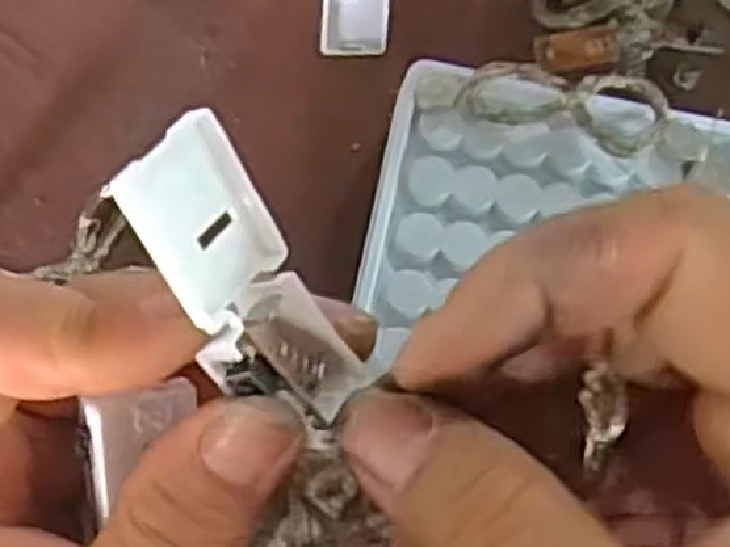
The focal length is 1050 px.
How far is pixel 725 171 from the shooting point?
294 millimetres

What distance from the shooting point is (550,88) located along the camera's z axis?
286 millimetres

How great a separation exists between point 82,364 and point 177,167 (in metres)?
0.033

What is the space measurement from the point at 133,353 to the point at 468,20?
0.206 meters

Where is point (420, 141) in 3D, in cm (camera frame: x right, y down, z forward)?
(1.4, -3.6, 29.5)

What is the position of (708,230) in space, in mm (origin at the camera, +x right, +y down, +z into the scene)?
(45, -5, 148)

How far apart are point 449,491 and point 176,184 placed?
0.197 ft

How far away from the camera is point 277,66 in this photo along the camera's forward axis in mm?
325

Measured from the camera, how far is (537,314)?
0.153 m

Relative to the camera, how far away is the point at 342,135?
1.060 ft

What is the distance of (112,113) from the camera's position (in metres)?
0.318

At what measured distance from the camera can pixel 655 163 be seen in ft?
0.970

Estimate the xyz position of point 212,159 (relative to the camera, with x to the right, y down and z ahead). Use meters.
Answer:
(-0.023, -0.017, 0.155)

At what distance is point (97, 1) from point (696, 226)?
9.11 inches

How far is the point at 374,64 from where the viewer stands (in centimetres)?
32.7

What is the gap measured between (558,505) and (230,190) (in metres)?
0.066

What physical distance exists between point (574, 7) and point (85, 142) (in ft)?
0.494

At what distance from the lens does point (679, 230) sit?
14.9 cm
